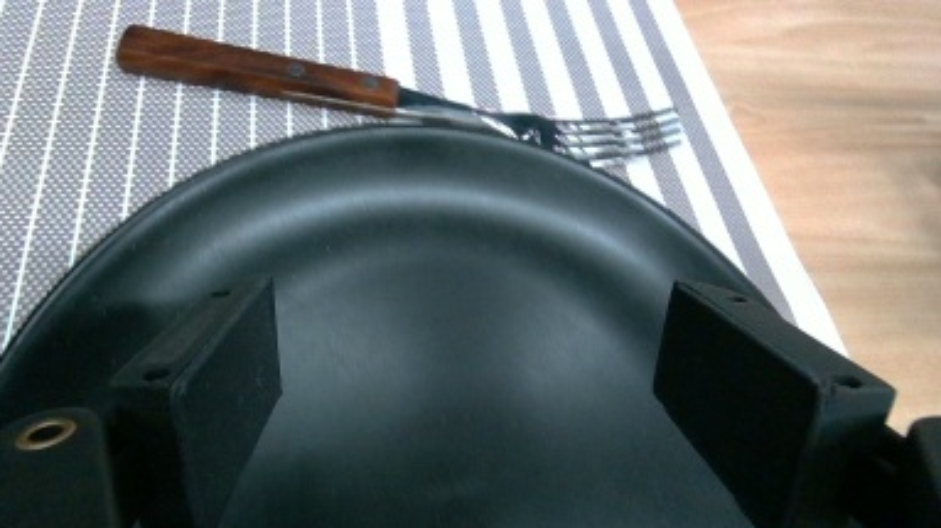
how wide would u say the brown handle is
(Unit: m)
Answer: 0.014
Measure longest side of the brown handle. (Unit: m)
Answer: 0.099
